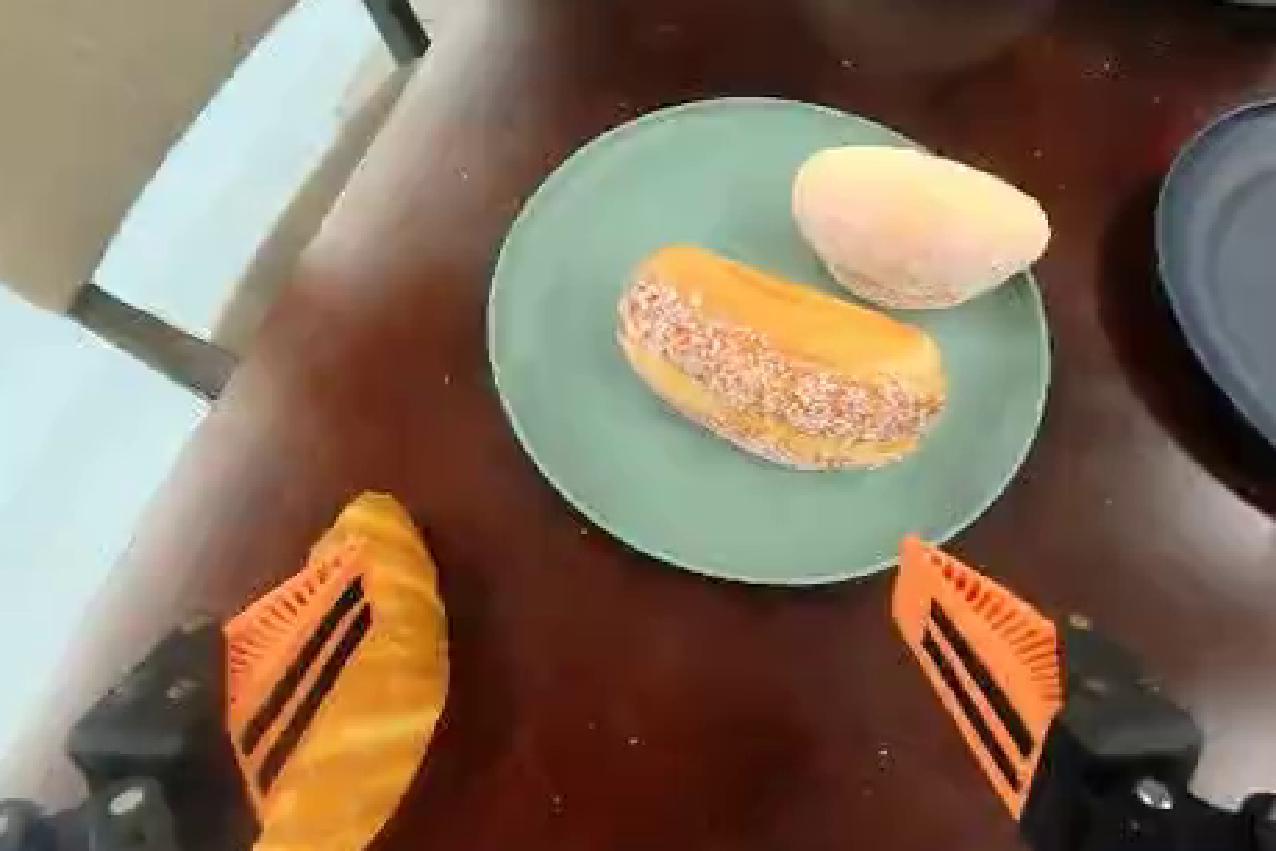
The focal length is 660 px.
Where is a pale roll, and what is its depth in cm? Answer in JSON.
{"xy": [913, 226], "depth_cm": 28.7}
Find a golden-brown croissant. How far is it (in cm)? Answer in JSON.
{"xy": [390, 704], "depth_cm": 22.9}
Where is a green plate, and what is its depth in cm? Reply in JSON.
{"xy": [557, 457], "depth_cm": 28.7}
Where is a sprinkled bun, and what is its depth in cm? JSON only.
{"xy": [776, 365], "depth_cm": 25.0}
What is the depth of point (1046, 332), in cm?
30.2
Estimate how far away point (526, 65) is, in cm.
39.3
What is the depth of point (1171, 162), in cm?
36.2
